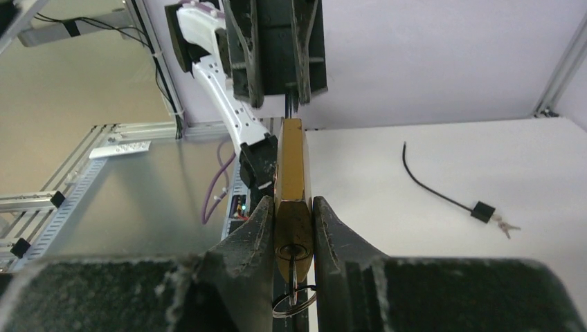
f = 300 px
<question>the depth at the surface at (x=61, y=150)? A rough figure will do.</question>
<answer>around 32 inches</answer>
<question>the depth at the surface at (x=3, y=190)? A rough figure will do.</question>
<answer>around 28 inches</answer>
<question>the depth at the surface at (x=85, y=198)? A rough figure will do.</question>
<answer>around 26 inches</answer>
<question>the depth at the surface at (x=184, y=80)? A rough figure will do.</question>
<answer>around 30 inches</answer>
